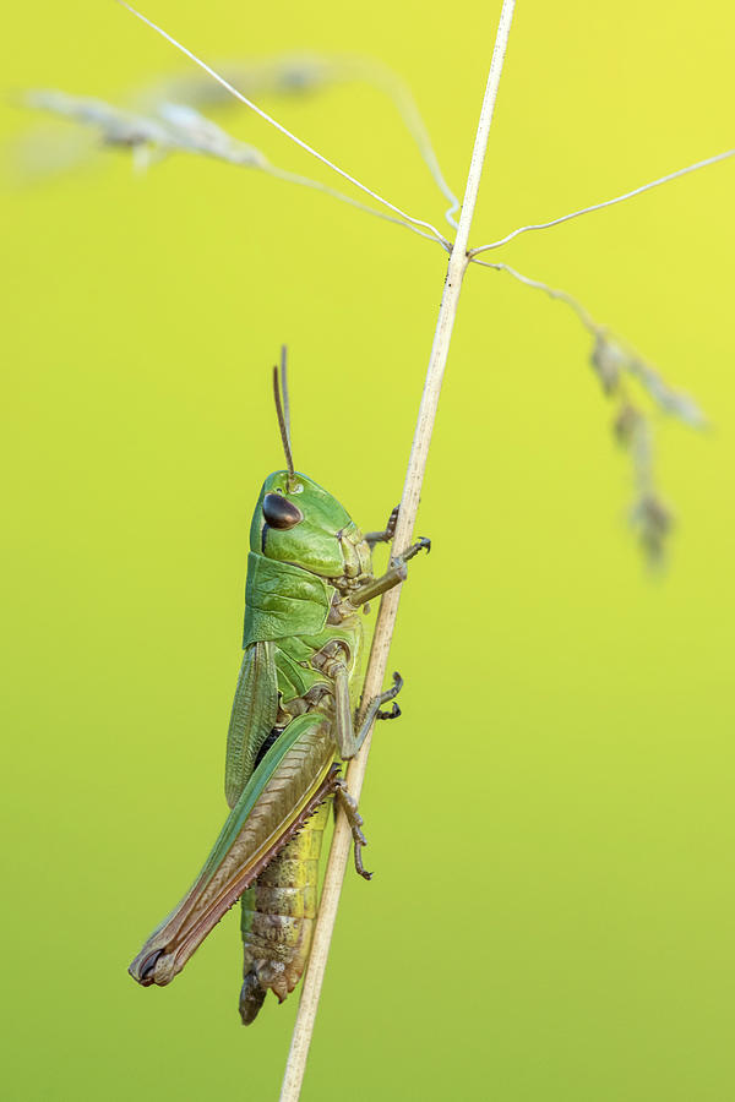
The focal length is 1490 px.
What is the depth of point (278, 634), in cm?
5.3
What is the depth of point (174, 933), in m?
0.046
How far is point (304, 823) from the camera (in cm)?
4.9
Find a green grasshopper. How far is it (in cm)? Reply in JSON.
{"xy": [287, 731], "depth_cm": 5.0}
